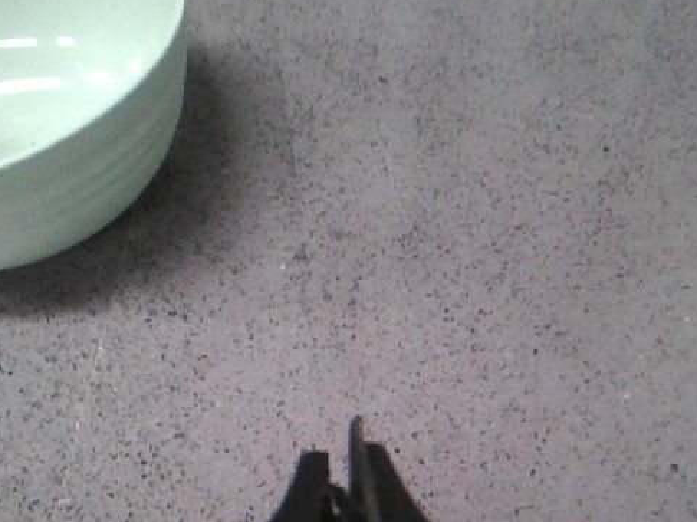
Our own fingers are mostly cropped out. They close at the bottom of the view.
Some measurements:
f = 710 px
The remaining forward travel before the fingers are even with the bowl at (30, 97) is 11.4 inches.
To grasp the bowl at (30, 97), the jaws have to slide left.
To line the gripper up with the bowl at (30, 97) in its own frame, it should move 6.4 inches left and 1.7 inches up.
